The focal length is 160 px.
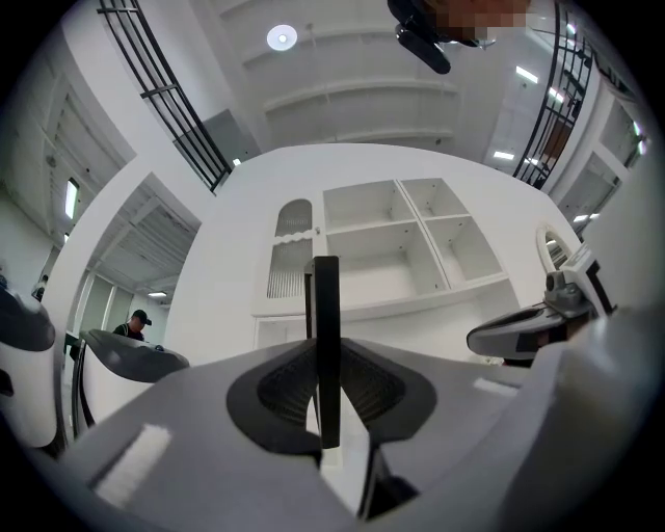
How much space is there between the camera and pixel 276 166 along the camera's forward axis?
1698 mm

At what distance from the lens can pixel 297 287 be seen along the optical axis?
53.9 centimetres

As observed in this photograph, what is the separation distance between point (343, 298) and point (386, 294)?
0.206 metres

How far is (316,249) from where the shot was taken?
598 millimetres

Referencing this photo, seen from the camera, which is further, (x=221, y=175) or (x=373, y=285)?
(x=221, y=175)

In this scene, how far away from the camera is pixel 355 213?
94.0 centimetres

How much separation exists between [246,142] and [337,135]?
7.688 feet

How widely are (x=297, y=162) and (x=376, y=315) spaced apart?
181.2cm

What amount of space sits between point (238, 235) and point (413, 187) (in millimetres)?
1272

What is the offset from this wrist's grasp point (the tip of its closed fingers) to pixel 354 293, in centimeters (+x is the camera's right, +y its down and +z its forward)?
(11.6, 9.6, 63.7)

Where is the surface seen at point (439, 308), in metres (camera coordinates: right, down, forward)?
(0.512, 0.211, 0.630)

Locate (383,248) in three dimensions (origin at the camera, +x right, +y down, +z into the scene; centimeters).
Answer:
(27.3, -7.1, 75.5)

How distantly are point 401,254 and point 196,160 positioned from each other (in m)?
2.754

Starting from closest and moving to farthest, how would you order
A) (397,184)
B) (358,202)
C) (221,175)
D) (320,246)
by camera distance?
(320,246), (397,184), (358,202), (221,175)

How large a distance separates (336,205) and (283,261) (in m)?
0.482

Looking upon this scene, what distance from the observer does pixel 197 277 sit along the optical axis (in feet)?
3.361

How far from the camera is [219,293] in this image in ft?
2.944

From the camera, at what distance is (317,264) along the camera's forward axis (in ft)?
0.330

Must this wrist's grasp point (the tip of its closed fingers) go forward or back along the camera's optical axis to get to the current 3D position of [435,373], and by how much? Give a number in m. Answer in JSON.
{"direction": "back", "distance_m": 0.062}

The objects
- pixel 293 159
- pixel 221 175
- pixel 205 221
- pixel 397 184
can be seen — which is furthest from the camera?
pixel 221 175

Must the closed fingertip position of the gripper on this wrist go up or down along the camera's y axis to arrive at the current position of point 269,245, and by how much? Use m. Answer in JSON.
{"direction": "up", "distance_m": 0.129}

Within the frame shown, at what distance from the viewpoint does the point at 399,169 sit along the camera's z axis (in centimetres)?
119.3

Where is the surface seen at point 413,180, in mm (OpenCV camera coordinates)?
(456, -452, 736)

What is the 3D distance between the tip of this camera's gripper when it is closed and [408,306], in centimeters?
50.2

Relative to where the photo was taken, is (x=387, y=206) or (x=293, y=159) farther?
(x=293, y=159)

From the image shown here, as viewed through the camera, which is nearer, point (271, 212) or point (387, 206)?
point (271, 212)

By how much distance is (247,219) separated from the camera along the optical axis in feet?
4.001
